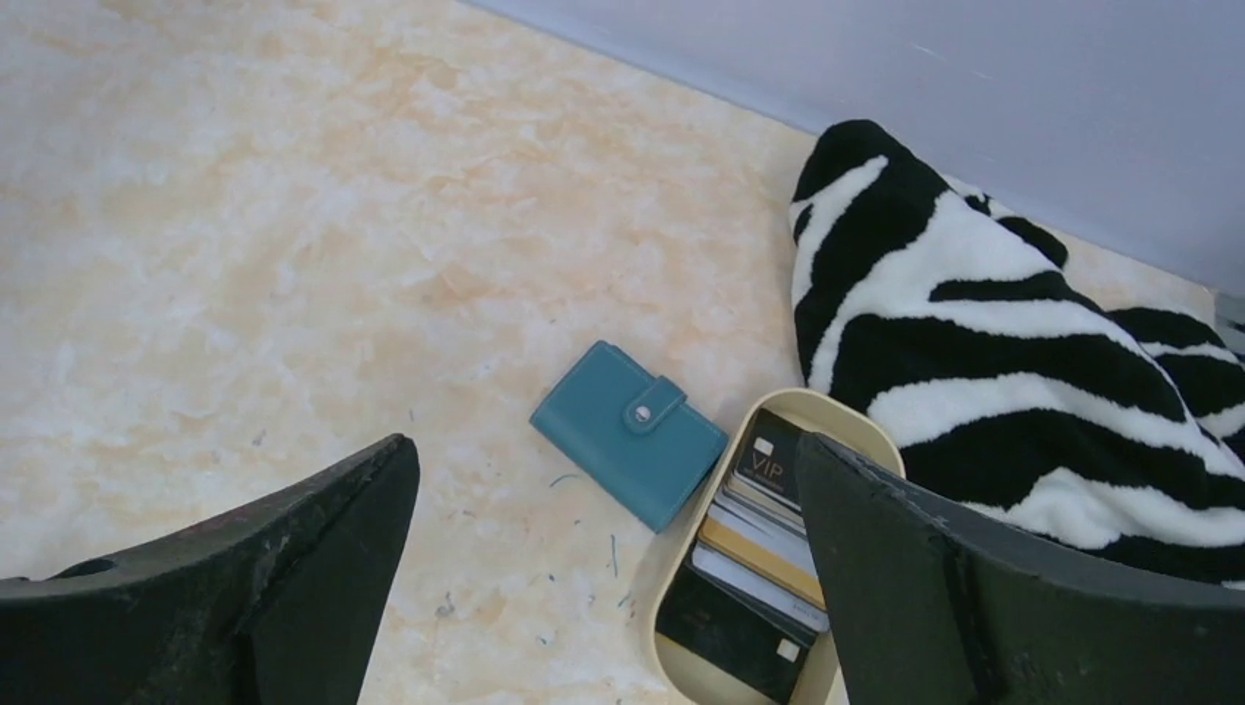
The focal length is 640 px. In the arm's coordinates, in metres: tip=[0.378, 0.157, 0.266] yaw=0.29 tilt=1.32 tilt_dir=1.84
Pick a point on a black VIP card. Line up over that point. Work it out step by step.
Black VIP card: pixel (706, 623)
Spot straight below the gripper: (570, 575)
Offset right in the picture: about 0.076 m
Offset up in the picture: about -0.027 m
Picture right, in the arm's axes = (cos(yaw), sin(yaw)) = (cos(0.29), sin(0.29)) = (0.958, 0.286)
Picture up, in the arm's axes = (-sin(yaw), cos(yaw)) = (-0.286, 0.958)
Move = offset right * picture right + offset up * picture up = 0.076 * (0.958, 0.286) + (-0.027) * (-0.286, 0.958) = (0.081, -0.004) m
Target = tip + move = (0.378, 0.157) + (0.081, -0.004) = (0.459, 0.153) m
Length of the move = sqrt(0.081^2 + (-0.004)^2) = 0.081 m
Lined up to begin with (within 0.02 m)? 0.081 >= 0.02, so no
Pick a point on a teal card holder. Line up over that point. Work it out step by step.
Teal card holder: pixel (615, 417)
Spot straight below the gripper: (570, 575)
Offset right in the picture: about 0.024 m
Offset up in the picture: about 0.090 m
Picture right, in the arm's axes = (cos(yaw), sin(yaw)) = (cos(0.29), sin(0.29)) = (0.958, 0.286)
Picture up, in the arm's axes = (-sin(yaw), cos(yaw)) = (-0.286, 0.958)
Move = offset right * picture right + offset up * picture up = 0.024 * (0.958, 0.286) + 0.090 * (-0.286, 0.958) = (-0.003, 0.093) m
Target = tip + move = (0.378, 0.157) + (-0.003, 0.093) = (0.375, 0.250) m
Length of the move = sqrt((-0.003)^2 + 0.093^2) = 0.093 m
Lined up to begin with (within 0.02 m)? 0.093 >= 0.02, so no
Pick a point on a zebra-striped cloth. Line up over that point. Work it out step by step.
Zebra-striped cloth: pixel (1056, 407)
Spot straight below the gripper: (570, 575)
Offset right in the picture: about 0.286 m
Offset up in the picture: about 0.091 m
Picture right, in the arm's axes = (cos(yaw), sin(yaw)) = (cos(0.29), sin(0.29)) = (0.958, 0.286)
Picture up, in the arm's axes = (-sin(yaw), cos(yaw)) = (-0.286, 0.958)
Move = offset right * picture right + offset up * picture up = 0.286 * (0.958, 0.286) + 0.091 * (-0.286, 0.958) = (0.248, 0.169) m
Target = tip + move = (0.378, 0.157) + (0.248, 0.169) = (0.626, 0.326) m
Length of the move = sqrt(0.248^2 + 0.169^2) = 0.300 m
Lined up to begin with (within 0.02 m)? 0.300 >= 0.02, so no
